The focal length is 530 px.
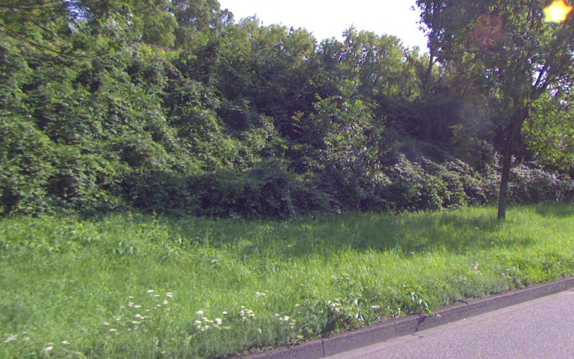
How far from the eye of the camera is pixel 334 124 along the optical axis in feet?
54.4

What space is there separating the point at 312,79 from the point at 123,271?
11633mm

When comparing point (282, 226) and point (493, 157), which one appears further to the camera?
point (493, 157)

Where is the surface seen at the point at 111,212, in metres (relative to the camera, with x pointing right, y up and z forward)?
(-3.14, -0.58, 9.64)

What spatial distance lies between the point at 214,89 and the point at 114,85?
4160 mm

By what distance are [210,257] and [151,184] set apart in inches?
161

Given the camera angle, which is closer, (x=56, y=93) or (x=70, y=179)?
(x=70, y=179)

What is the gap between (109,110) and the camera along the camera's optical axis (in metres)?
13.3

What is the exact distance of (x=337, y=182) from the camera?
1435cm

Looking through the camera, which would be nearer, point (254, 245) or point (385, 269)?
point (385, 269)

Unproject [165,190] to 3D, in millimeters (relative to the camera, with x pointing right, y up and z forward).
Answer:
(-2470, -207, 10934)

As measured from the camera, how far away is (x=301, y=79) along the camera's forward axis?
17944 mm

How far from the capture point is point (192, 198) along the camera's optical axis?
35.9 feet

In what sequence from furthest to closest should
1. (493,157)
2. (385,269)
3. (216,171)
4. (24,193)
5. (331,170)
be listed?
(493,157), (331,170), (216,171), (24,193), (385,269)

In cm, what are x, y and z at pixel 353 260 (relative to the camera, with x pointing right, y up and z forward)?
(95, -112, 754)

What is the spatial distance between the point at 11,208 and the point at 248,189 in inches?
179

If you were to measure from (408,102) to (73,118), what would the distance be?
1722 centimetres

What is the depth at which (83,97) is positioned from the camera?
1305cm

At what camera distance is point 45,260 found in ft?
22.5

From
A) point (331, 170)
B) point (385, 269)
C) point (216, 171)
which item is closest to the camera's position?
point (385, 269)

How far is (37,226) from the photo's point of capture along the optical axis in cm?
837

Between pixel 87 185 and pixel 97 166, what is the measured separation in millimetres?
521

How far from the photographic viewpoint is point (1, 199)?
9.29 m
